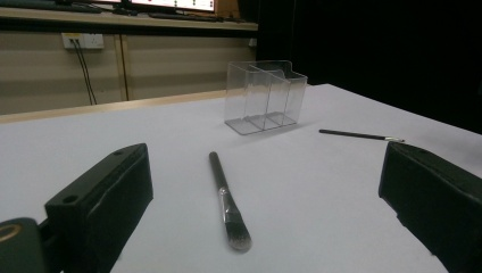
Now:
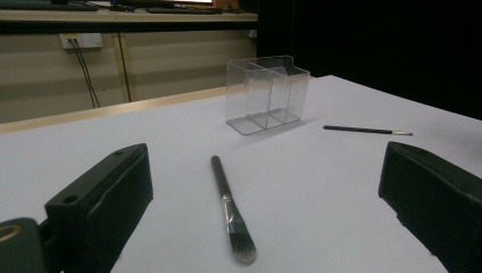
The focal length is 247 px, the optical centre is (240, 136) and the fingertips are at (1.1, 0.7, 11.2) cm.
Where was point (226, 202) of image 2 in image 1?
[222, 194]
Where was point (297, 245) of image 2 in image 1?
[291, 237]
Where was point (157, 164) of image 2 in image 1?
[156, 158]
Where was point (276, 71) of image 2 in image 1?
[275, 74]
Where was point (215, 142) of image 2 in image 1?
[213, 140]
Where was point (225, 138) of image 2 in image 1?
[223, 136]
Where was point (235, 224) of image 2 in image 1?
[231, 214]
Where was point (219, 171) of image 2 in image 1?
[217, 166]
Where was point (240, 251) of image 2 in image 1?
[235, 239]
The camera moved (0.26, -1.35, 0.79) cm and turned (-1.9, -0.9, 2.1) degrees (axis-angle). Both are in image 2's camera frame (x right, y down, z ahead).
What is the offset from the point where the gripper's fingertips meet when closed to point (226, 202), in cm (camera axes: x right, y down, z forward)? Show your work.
In image 1: (222, 194)
Lens distortion: small
Corrected for the turn = (222, 194) rotated by (1.9, 0.9, -2.1) degrees = (228, 186)
Disparity in y = 186 − 202 = -16 px
Pixels from centre = 186 − 136 = 50 px
Depth = (focal length × move down − pixels from centre × move ahead) / disparity = (247 × (-1.35) − 50 × 0.79) / (-16) = (-333.45 − 39.5) / (-16) = -372.95 / (-16) = 23.3 cm
Right of the camera = (x − centre x) × depth / focal length = (226 − 240) × 23.3 / 247 = -1.3 cm
Down from the camera = (y − centre y) × depth / focal length = (202 − 136) × 23.3 / 247 = 6.2 cm
From the fingertips = (right, down, depth) − fingertips = (-1.3, 6.2, 23.3) − (1.1, 0.7, 11.2) = (-2.4, 5.5, 12.1) cm
Is that point where the fingertips would close? no
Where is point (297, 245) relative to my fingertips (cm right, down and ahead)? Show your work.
In image 1: (291, 237)
Lens distortion: small
Corrected for the turn = (291, 237) rotated by (1.9, 0.9, -2.1) degrees = (298, 226)
Disparity in y = 226 − 245 = -19 px
Pixels from centre = 226 − 136 = 90 px
Depth = (focal length × move down − pixels from centre × move ahead) / disparity = (247 × (-1.35) − 90 × 0.79) / (-19) = (-333.45 − 71.1) / (-19) = -404.55 / (-19) = 21.3 cm
Right of the camera = (x − centre x) × depth / focal length = (297 − 240) × 21.3 / 247 = 4.9 cm
Down from the camera = (y − centre y) × depth / focal length = (245 − 136) × 21.3 / 247 = 9.4 cm
From the fingertips = (right, down, depth) − fingertips = (4.9, 9.4, 21.3) − (1.1, 0.7, 11.2) = (3.8, 8.7, 10.1) cm
Is that point where the fingertips would close? no
